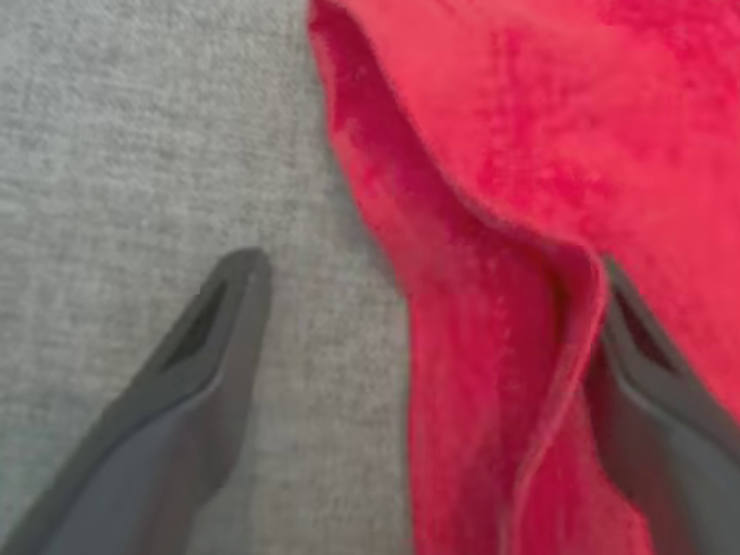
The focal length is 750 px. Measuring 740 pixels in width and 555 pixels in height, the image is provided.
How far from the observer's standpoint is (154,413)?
76 millimetres

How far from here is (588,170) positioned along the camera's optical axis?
105 millimetres

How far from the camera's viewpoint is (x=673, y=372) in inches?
3.27

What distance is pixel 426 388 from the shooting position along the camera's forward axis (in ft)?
0.323

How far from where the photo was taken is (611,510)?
97 millimetres

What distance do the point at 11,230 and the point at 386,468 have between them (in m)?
0.057

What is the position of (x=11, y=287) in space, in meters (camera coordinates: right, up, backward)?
(-0.045, -0.001, -0.094)

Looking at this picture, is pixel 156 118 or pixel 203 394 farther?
pixel 156 118

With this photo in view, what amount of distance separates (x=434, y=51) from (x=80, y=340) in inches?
2.43

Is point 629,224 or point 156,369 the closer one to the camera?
point 156,369

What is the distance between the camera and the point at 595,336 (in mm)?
90

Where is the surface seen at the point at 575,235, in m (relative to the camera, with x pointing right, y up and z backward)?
(0.029, 0.006, -0.103)

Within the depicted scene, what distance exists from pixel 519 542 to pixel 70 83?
3.33 inches

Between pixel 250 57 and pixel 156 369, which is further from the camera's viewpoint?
pixel 250 57

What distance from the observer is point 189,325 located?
0.087 m

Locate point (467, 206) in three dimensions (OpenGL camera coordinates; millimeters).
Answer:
(14, 10, -102)

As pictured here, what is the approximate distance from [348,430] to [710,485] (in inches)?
1.72

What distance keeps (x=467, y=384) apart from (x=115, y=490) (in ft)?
0.153

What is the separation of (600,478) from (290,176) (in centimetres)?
5.8

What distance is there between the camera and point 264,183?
0.332 ft

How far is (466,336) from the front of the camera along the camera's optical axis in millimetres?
100
